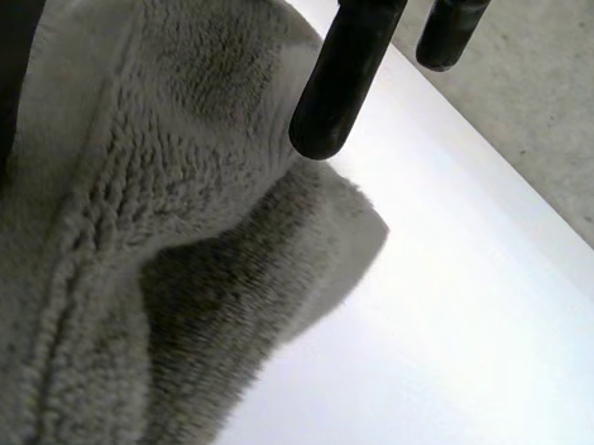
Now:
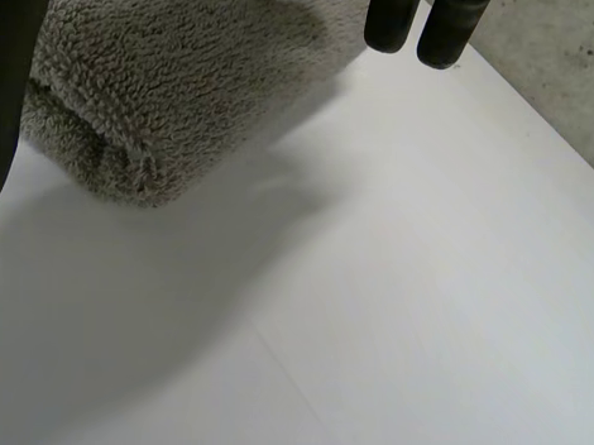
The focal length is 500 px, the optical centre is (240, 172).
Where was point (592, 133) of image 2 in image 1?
[450, 71]
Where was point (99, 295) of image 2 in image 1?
out of view
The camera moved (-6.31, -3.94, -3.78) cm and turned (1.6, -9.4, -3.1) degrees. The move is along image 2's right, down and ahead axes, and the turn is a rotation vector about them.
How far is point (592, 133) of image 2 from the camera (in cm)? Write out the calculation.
In image 1: (450, 71)
Lens distortion: small
Without the rotation = (450, 71) rotated by (-1.6, 9.4, 3.1) degrees = (559, 92)
Parallax in y = 92 - 133 = -41 px
Pixels from centre = 92 - 172 = -80 px
Depth = (focal length × move down - pixels from centre × move ahead) / parallax = (500 × (-3.94) - (-80) × (-3.78)) / (-41) = (-1970 - 302.4) / (-41) = -2272.4 / (-41) = 55.4 cm
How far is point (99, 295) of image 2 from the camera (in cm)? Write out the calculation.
In image 1: out of view, so can't triangulate
Estimated depth ≈ 17.4 cm
